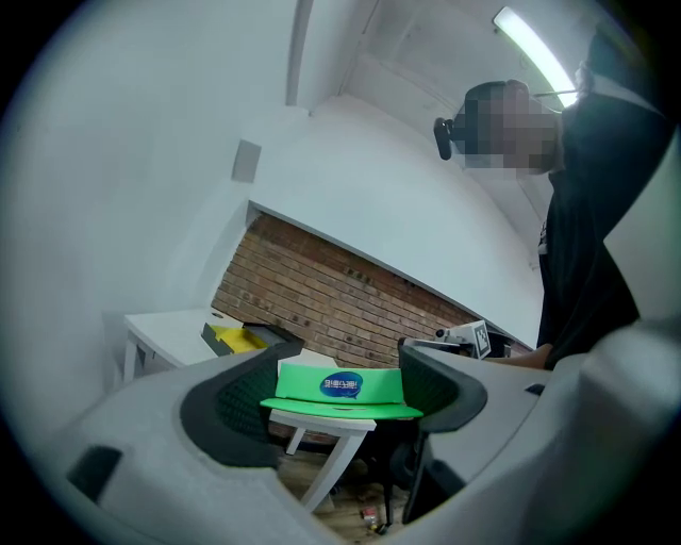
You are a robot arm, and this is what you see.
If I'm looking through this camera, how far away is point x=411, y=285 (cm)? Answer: 118.6 centimetres.
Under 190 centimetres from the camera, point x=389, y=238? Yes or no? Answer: Yes.
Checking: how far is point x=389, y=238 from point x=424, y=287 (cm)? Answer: 46.5 centimetres.
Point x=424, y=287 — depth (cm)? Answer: 112.4 centimetres.
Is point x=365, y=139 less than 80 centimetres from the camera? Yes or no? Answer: No.
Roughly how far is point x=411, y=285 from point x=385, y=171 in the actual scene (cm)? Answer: 93.0 centimetres.
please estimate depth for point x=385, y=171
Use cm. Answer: 114.7 centimetres.
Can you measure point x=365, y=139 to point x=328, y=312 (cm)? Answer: 144.4 centimetres.
